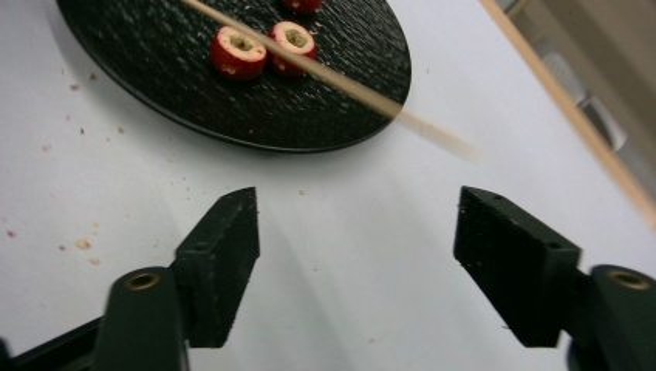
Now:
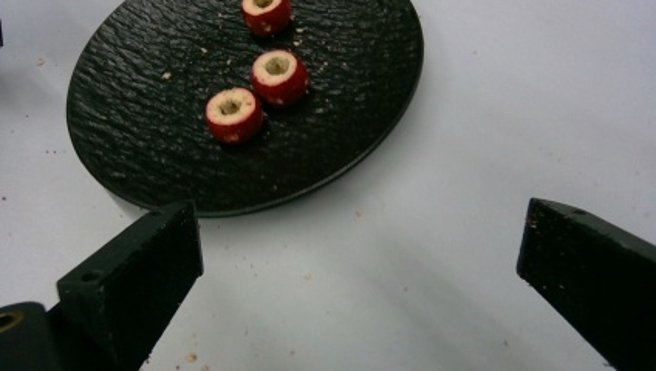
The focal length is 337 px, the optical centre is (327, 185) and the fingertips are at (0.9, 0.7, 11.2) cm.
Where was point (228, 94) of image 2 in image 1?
[242, 32]
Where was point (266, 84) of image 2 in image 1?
[282, 46]
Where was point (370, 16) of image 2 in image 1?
[377, 51]
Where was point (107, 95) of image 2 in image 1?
out of view
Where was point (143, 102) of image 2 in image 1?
out of view
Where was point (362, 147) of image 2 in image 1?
[336, 141]
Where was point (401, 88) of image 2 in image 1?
[380, 116]
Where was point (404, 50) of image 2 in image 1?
[392, 91]
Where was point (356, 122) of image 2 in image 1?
[336, 121]
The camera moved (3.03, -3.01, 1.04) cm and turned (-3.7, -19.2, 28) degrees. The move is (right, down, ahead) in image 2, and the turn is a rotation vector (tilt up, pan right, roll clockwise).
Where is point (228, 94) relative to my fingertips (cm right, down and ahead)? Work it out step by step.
Same point in image 1: (242, 32)
Lens distortion: small
Without the rotation = (242, 32) rotated by (3.7, 19.2, -28) degrees = (287, 46)
Shift in x = 287 - 228 = 59 px
Pixels from centre = 287 - 327 = -40 px
Depth = (focal length * move right - pixels from centre * move ahead) / shift = (337 * 3.03 - (-40) * 1.04) / 59 = (1021.11 - (-41.6)) / 59 = 1062.71 / 59 = 18.0 cm
Right of the camera = (x - centre x) * depth / focal length = (228 - 327) * 18.0 / 337 = -5.3 cm
Down from the camera = (y - centre y) * depth / focal length = (94 - 185) * 18.0 / 337 = -4.9 cm
From the fingertips = (right, down, depth) - fingertips = (-5.3, -4.9, 18.0) - (0.9, 0.7, 11.2) = (-6.2, -5.6, 6.8) cm
Between the fingers? no
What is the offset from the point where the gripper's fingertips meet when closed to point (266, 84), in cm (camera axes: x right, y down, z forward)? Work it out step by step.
Same point in image 1: (282, 46)
Lens distortion: small
Without the rotation = (282, 46) rotated by (3.7, 19.2, -28) degrees = (325, 35)
Shift in x = 325 - 266 = 59 px
Pixels from centre = 325 - 327 = -2 px
Depth = (focal length * move right - pixels from centre * move ahead) / shift = (337 * 3.03 - (-2) * 1.04) / 59 = (1021.11 - (-2.08)) / 59 = 1023.19 / 59 = 17.3 cm
Right of the camera = (x - centre x) * depth / focal length = (266 - 327) * 17.3 / 337 = -3.1 cm
Down from the camera = (y - centre y) * depth / focal length = (84 - 185) * 17.3 / 337 = -5.2 cm
From the fingertips = (right, down, depth) - fingertips = (-3.1, -5.2, 17.3) - (0.9, 0.7, 11.2) = (-4.0, -5.9, 6.1) cm
Between the fingers? no
